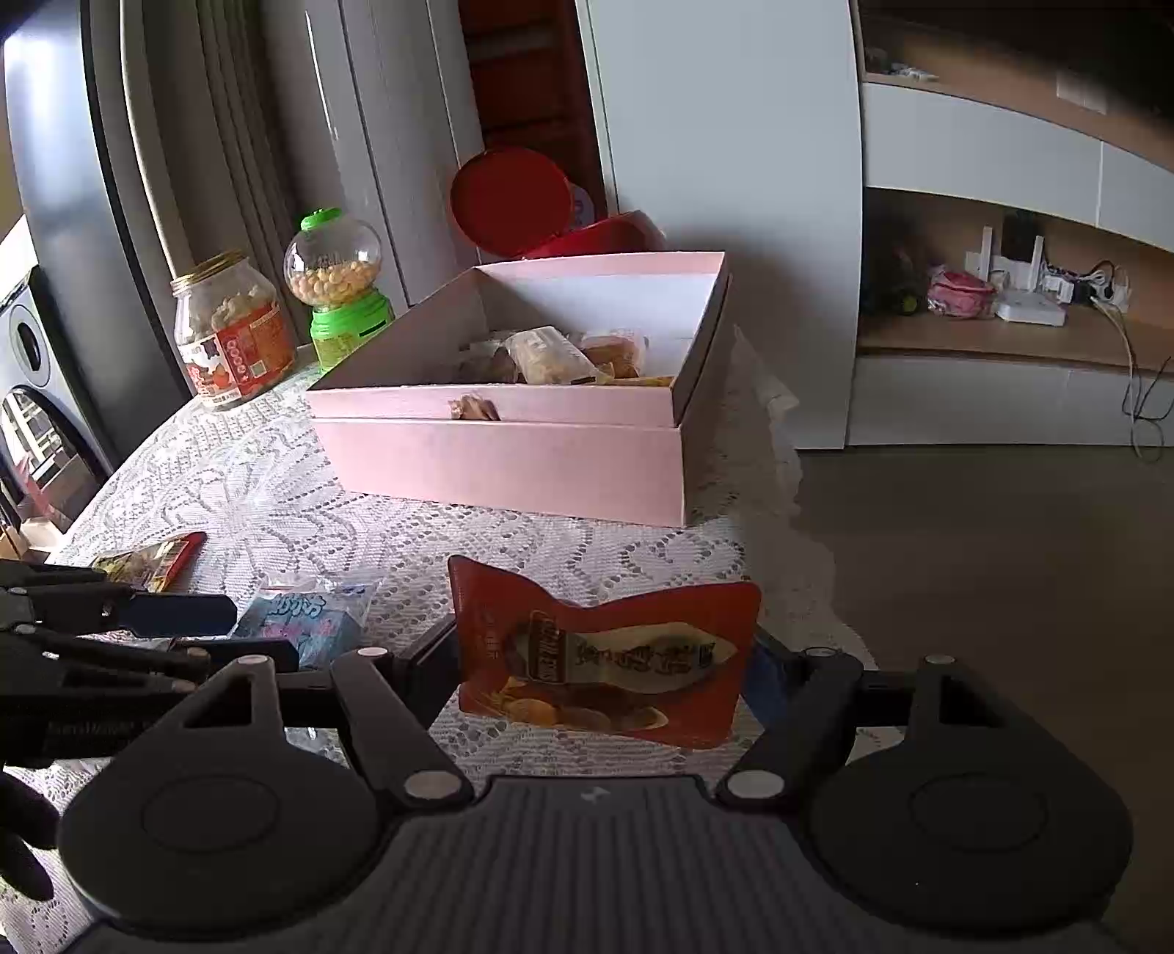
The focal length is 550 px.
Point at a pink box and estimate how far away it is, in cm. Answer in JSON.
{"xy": [601, 452], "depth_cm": 22.0}
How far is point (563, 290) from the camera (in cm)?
38.4
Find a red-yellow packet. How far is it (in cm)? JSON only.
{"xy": [650, 667], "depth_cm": 11.0}
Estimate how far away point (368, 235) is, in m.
0.383
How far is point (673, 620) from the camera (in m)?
0.106
